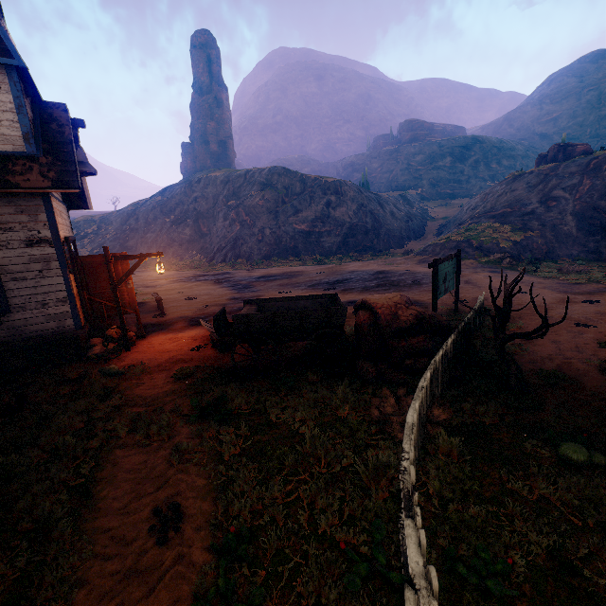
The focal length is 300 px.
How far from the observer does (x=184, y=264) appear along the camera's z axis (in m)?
38.7

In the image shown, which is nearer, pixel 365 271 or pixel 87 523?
pixel 87 523

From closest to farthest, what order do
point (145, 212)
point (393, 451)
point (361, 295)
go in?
point (393, 451), point (361, 295), point (145, 212)

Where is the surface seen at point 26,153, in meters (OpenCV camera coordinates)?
(-7.26, -3.92, 7.97)

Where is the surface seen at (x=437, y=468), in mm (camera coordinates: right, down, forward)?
(1917, 2347, 4305)

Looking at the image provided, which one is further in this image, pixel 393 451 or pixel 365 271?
pixel 365 271

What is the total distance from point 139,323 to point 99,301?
1447 mm

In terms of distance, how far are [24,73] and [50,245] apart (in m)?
4.46

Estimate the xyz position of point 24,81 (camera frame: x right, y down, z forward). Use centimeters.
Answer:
(-769, -609, 835)

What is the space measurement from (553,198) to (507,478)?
3009cm

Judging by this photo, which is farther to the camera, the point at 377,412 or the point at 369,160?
the point at 369,160

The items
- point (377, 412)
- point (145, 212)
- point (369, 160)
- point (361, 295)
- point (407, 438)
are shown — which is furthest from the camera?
point (369, 160)

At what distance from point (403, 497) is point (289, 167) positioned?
83460 millimetres

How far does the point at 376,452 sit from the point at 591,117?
86.5 metres

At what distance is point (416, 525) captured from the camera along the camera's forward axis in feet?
8.69

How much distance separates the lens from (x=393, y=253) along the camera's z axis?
34438 millimetres

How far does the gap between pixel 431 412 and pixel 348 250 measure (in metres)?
30.6

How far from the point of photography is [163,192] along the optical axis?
55688mm

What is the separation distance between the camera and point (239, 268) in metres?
31.5

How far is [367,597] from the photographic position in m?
2.93

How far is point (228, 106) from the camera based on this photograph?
65062mm

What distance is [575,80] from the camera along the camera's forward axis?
66.1 metres

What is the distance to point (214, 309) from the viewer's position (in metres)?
14.8
